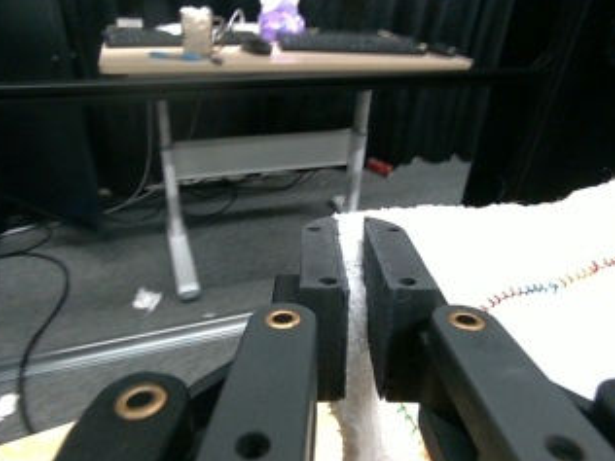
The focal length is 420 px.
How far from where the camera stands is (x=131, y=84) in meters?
0.817

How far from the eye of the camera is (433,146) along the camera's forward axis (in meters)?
2.406

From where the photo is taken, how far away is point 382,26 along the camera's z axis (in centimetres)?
188.4

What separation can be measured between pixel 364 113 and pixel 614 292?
157.5 centimetres

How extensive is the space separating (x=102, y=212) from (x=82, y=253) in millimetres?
260

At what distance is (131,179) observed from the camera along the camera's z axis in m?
1.829

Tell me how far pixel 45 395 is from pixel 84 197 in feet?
2.017

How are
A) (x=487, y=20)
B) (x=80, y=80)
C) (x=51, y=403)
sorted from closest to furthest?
(x=80, y=80) < (x=51, y=403) < (x=487, y=20)

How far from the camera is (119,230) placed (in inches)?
65.99

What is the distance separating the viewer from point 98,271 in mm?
1469

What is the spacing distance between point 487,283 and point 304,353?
65mm

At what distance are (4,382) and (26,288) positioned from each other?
0.387 m

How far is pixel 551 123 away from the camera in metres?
1.225

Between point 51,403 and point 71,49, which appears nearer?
point 51,403

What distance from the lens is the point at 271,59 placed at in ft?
3.513

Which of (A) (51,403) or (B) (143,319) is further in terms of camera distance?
(B) (143,319)

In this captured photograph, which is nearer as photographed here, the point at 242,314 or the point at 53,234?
the point at 242,314

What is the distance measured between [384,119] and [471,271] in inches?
86.36

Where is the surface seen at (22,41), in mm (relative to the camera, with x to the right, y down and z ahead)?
(-803, -532, 1181)

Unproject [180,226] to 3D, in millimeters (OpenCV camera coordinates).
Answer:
(-477, -15, 1581)

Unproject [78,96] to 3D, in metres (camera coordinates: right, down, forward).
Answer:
(-0.431, -0.253, 0.792)

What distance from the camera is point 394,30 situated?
6.290 feet

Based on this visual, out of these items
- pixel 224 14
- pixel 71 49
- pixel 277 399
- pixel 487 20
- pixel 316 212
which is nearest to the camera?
pixel 277 399
